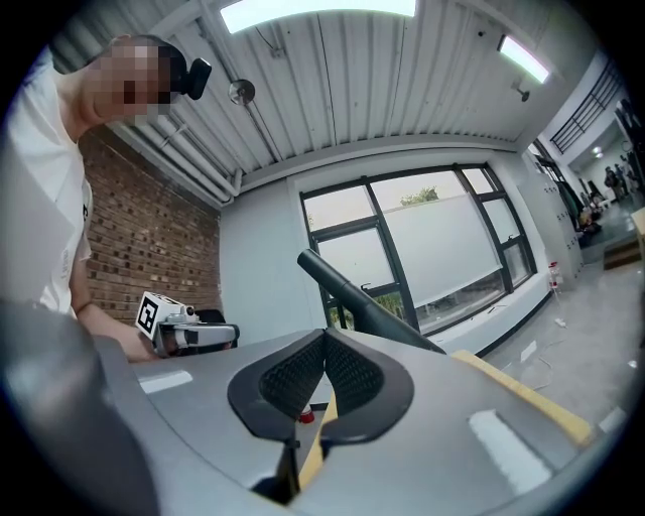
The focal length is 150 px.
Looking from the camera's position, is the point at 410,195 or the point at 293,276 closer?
the point at 293,276

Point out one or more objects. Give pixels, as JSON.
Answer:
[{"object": "brick wall", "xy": [140, 233]}]

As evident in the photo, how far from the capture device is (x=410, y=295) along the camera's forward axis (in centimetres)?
152.3

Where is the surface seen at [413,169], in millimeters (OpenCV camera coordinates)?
(1364, -1284, 1945)

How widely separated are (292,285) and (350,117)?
6.474ft

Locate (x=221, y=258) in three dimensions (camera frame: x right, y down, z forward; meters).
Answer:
(-1.318, 0.056, 1.738)

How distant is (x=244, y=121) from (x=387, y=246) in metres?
2.097

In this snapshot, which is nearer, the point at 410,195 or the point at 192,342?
the point at 192,342

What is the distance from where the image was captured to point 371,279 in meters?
1.691

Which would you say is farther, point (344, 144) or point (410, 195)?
point (410, 195)

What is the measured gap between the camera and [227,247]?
5.775 ft

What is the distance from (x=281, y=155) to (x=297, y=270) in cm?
148.1

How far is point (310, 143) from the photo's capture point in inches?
65.24

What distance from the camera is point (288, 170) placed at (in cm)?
176.6

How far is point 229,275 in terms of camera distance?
1.665 meters

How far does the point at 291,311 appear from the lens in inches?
57.73

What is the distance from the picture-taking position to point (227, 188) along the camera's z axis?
1495 millimetres

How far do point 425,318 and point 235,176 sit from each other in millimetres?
2999
